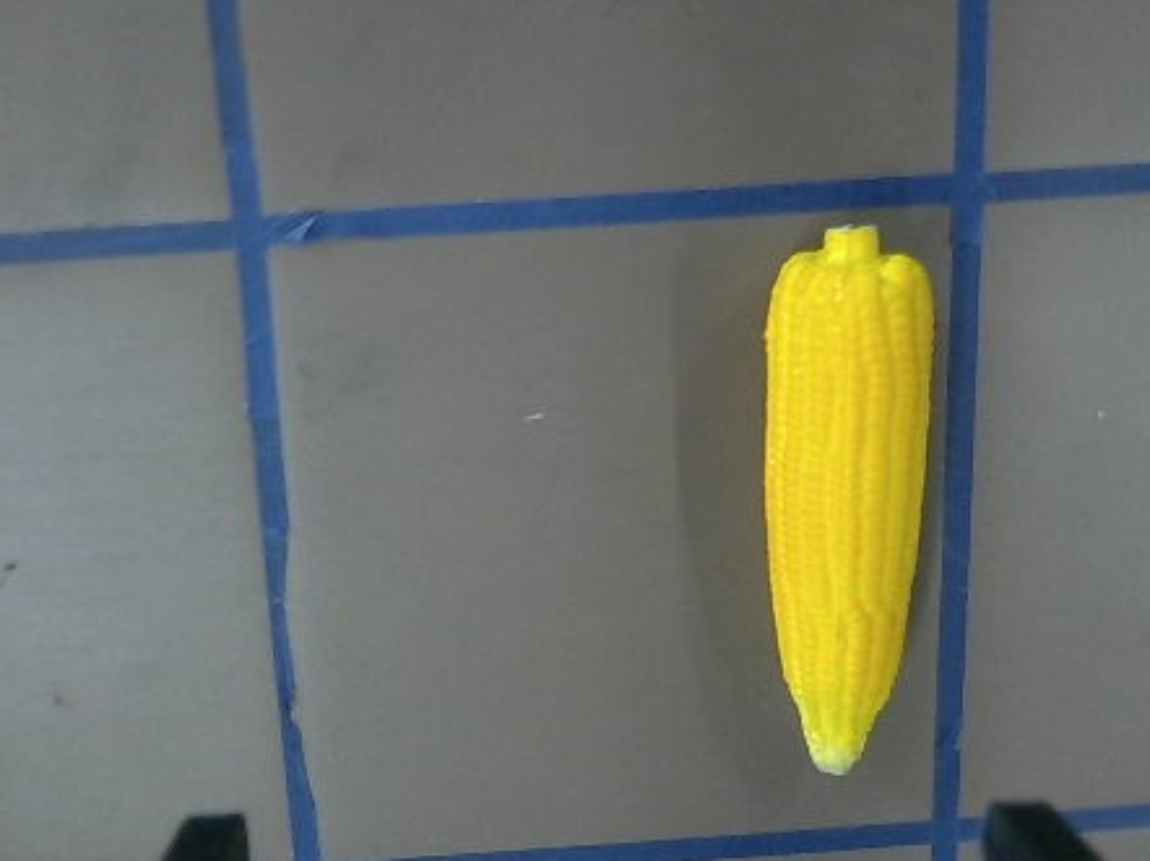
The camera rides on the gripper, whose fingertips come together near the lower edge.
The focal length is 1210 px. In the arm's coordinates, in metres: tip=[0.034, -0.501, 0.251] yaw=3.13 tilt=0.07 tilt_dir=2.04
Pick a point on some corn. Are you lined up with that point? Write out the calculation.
Corn: at (846, 339)
Where the gripper would land: (536, 446)
Error right in the picture ≈ 0.092 m
Error up in the picture ≈ 0.040 m
Picture right, in the arm's axes = (cos(yaw), sin(yaw)) = (cos(3.13), sin(3.13)) = (-1.000, 0.012)
Picture up, in the arm's axes = (-sin(yaw), cos(yaw)) = (-0.012, -1.000)
Move = error right × picture right + error up × picture up = 0.092 × (-1.000, 0.012) + 0.040 × (-0.012, -1.000) = (-0.092, -0.039) m
New position = tip + move = (0.034, -0.501) + (-0.092, -0.039) = (-0.058, -0.540) m
Length of the move = √((-0.092)² + (-0.039)²) = 0.100 m
Lined up (within 0.02 m)? 0.100 ≥ 0.02, so no
